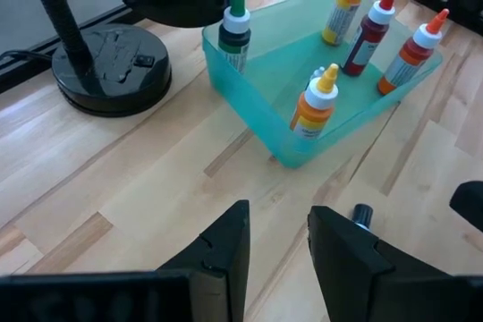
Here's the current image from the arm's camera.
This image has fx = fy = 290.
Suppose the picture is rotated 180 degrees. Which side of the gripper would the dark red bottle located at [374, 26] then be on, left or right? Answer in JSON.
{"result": "left"}
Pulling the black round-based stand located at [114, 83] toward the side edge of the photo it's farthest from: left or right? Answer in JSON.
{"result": "right"}
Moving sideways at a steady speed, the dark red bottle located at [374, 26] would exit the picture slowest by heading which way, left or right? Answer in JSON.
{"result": "left"}
